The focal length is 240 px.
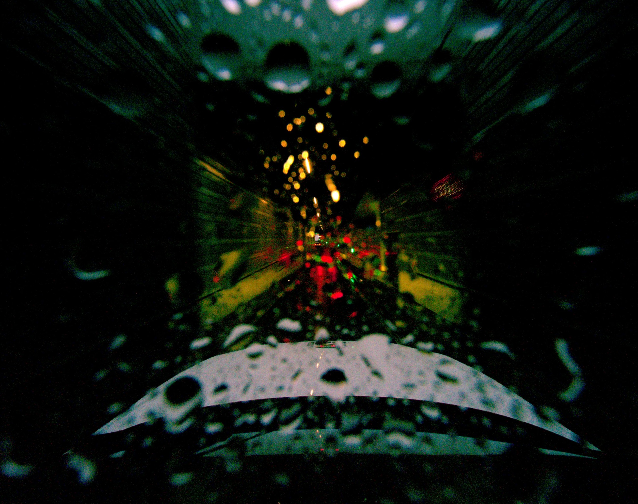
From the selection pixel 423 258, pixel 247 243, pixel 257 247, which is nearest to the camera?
pixel 423 258

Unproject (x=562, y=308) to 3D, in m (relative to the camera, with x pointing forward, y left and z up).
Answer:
(2.53, -2.53, -0.60)

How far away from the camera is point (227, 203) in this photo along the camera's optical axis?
590 cm

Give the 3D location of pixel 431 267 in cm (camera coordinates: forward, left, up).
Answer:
(564, -254, -39)

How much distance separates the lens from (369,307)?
6.47 m

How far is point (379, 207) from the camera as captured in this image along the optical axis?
10.7 m

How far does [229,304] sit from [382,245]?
719 cm

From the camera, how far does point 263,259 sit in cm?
911

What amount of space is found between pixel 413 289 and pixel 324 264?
16.3 metres

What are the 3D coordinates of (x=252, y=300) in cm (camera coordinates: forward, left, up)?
(737, 218, -151)

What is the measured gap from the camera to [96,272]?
2462mm

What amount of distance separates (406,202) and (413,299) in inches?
115

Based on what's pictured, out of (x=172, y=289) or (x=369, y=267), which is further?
(x=369, y=267)

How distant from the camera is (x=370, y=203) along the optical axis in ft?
42.0

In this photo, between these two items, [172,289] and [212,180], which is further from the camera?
[212,180]

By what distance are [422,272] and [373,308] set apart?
157cm

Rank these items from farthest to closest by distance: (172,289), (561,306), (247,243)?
(247,243), (172,289), (561,306)

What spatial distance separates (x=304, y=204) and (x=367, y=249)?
20.4 feet

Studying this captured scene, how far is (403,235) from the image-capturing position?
7669 millimetres

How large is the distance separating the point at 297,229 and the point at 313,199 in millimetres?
4770

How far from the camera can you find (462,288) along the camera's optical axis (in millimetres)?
4406

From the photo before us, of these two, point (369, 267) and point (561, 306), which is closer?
point (561, 306)

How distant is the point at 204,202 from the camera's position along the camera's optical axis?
471 cm
